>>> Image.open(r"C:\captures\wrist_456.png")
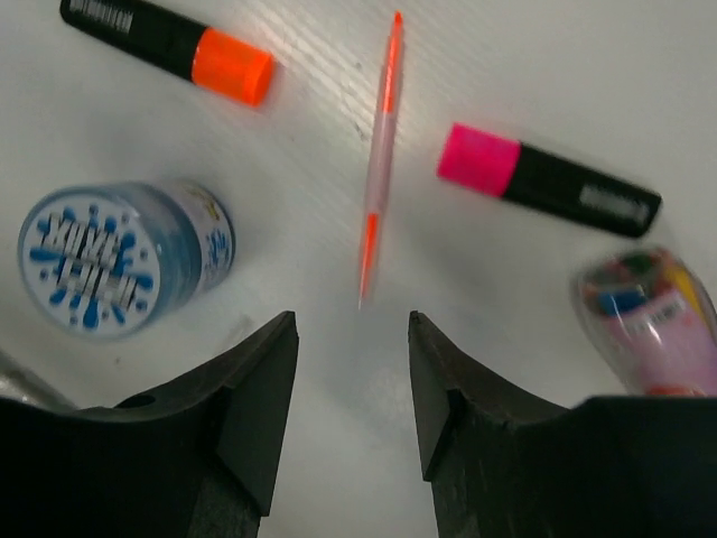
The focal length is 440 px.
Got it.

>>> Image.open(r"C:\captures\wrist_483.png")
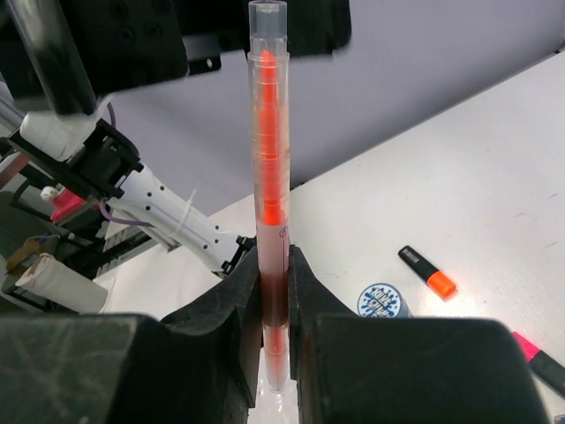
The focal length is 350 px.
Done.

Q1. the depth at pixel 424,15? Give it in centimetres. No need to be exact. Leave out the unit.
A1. 66

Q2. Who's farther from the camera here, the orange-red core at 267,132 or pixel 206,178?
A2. pixel 206,178

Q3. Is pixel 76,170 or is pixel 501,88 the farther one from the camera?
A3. pixel 501,88

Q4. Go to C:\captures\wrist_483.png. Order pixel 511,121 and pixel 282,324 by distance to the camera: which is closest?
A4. pixel 282,324

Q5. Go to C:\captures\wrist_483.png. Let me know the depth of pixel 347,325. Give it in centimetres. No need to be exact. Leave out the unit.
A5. 3

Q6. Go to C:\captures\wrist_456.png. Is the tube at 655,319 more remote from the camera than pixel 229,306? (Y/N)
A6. N

